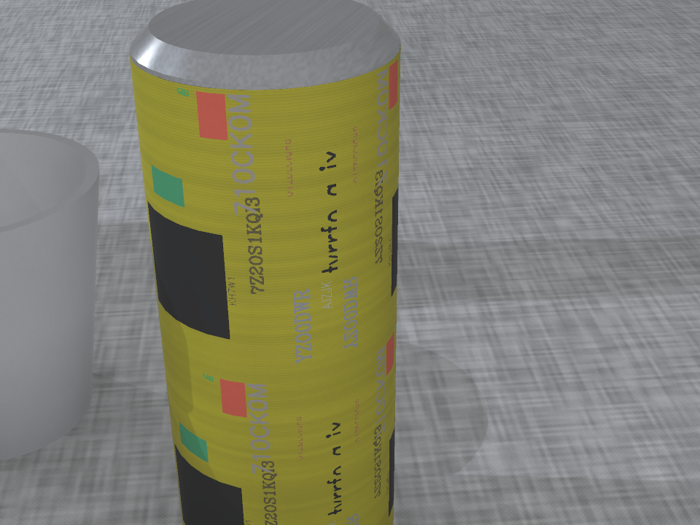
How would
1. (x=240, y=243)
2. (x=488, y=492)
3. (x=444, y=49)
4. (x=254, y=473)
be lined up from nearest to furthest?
(x=240, y=243) < (x=254, y=473) < (x=488, y=492) < (x=444, y=49)

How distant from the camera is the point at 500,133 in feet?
1.68

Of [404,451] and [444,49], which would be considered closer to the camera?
[404,451]

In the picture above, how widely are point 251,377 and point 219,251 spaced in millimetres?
29

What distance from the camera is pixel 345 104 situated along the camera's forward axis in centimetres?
19.0

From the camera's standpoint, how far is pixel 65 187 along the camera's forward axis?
1.019 ft

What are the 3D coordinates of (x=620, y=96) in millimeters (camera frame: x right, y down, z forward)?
(144, -88, 557)

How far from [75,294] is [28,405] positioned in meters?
0.03

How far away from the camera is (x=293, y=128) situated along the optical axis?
0.19m

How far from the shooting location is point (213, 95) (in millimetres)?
185

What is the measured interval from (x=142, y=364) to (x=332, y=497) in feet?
0.41

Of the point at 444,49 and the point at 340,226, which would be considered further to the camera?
the point at 444,49

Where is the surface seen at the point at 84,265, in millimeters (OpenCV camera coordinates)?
(-73, 1, 287)

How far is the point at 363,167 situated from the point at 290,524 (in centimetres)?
8.4

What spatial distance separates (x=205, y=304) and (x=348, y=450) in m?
0.05

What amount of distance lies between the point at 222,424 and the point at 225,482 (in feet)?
0.05

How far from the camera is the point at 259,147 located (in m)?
0.19

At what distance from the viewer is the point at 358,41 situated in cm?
19.2

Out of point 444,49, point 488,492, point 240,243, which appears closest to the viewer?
point 240,243

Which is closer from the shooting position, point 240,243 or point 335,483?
point 240,243

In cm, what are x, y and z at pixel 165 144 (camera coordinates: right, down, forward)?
(-3.4, -2.2, 19.6)

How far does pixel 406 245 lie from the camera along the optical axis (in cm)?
40.9

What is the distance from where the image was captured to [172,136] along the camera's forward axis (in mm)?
193
